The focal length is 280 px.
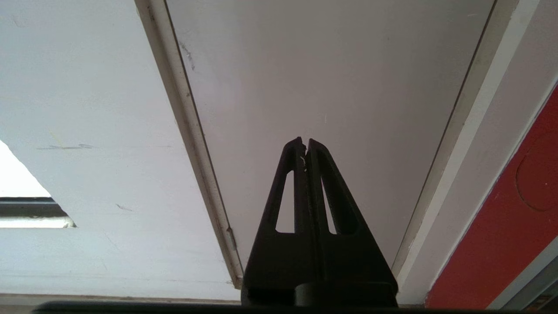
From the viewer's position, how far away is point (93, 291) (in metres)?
1.11

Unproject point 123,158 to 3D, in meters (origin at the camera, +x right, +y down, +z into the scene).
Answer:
(-0.350, -0.005, 0.622)

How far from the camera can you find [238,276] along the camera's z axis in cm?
101.4

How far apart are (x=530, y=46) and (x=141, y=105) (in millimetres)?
651

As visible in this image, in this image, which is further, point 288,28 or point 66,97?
point 66,97

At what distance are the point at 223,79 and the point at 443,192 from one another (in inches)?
21.37

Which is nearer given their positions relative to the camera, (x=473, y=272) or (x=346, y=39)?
(x=346, y=39)

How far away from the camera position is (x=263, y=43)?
1.563 ft

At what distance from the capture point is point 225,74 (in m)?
0.52

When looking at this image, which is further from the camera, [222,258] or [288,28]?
[222,258]

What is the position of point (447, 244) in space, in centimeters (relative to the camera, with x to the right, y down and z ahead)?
(44.8, 22.7, 75.9)

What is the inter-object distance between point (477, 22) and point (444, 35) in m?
0.05

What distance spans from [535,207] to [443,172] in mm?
170

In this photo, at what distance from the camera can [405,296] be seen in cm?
97.8

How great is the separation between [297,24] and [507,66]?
1.117ft

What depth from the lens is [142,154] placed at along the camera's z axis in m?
0.61

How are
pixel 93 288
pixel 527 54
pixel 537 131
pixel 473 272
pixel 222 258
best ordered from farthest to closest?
pixel 93 288, pixel 222 258, pixel 473 272, pixel 537 131, pixel 527 54

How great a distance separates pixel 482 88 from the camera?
1.649ft

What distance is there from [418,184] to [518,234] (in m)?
0.20

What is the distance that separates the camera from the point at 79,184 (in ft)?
2.27

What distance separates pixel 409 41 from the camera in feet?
1.52

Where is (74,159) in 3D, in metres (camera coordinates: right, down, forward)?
(-0.469, -0.002, 0.636)

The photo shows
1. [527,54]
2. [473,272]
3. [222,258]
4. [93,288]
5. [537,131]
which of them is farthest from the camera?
[93,288]
